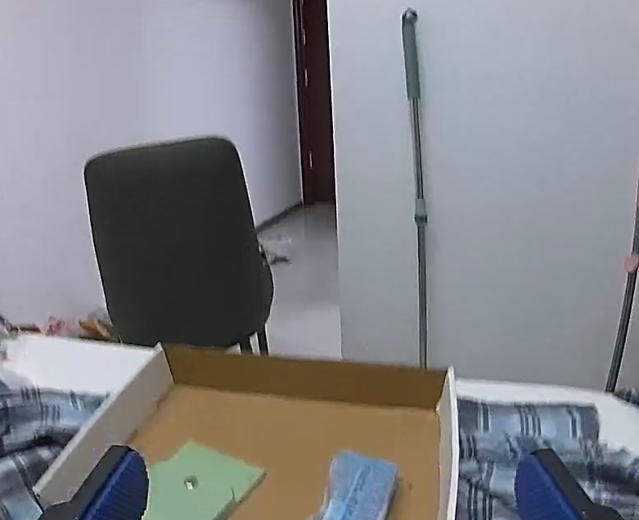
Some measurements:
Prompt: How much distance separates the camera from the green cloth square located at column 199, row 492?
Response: Around 29 cm.

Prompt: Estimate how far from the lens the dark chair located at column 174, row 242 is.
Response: Around 108 cm.

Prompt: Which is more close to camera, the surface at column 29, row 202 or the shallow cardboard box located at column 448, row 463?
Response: The shallow cardboard box located at column 448, row 463.

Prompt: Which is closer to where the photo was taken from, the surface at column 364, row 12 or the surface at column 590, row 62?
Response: The surface at column 590, row 62.

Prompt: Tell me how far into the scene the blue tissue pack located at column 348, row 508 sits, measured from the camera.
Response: Around 25 cm.

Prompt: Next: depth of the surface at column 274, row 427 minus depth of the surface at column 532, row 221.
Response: Around -87 cm.

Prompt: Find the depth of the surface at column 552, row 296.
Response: Around 127 cm.

